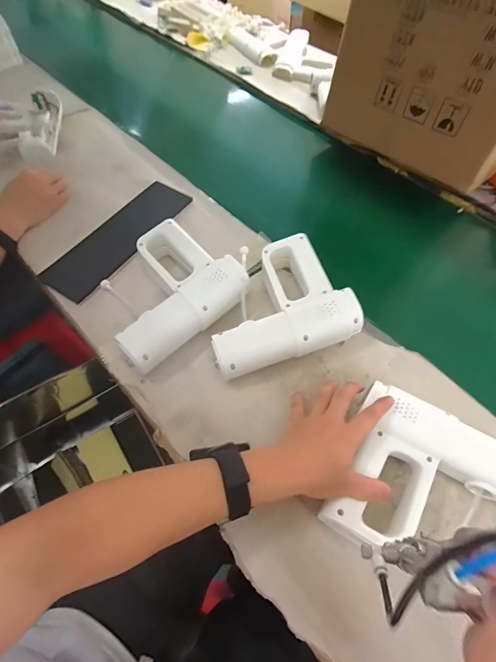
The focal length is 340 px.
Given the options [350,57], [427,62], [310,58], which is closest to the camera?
[427,62]

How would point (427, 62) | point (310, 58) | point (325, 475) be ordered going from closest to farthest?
point (325, 475) → point (427, 62) → point (310, 58)

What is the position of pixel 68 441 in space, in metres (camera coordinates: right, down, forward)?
(-0.579, 0.355, 1.106)

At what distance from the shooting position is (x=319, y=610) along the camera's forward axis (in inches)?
14.21

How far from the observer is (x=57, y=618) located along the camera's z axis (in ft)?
1.464

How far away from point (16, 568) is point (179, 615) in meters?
0.286

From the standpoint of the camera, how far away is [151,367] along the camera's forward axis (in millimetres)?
477

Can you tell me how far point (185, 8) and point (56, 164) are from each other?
3.249 feet

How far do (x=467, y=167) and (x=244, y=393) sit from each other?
60.5 cm

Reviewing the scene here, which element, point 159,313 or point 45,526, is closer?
point 45,526

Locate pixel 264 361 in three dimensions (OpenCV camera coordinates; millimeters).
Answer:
(23, 42, 466)

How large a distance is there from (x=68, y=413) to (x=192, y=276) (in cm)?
71.0

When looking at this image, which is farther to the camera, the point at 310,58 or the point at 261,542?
the point at 310,58

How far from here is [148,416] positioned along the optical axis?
1.506 feet

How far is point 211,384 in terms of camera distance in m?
0.473

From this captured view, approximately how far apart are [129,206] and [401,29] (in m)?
0.588

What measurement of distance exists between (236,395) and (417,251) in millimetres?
634

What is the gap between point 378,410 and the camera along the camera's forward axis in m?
0.387

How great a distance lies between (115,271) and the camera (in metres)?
0.588

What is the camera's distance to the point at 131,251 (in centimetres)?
60.8

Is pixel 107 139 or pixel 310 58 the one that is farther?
pixel 310 58

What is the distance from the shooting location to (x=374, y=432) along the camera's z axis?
40.9cm

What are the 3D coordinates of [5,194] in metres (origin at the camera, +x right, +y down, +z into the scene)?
(-0.465, -0.262, 0.657)
